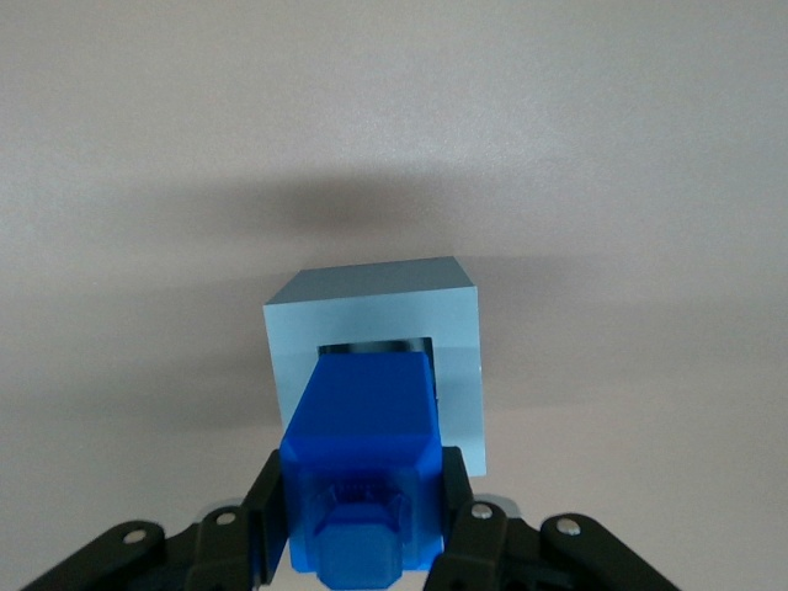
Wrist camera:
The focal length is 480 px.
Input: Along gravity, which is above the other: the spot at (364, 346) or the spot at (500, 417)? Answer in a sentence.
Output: The one that's higher is the spot at (364, 346).
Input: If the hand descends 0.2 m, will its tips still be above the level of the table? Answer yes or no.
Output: no
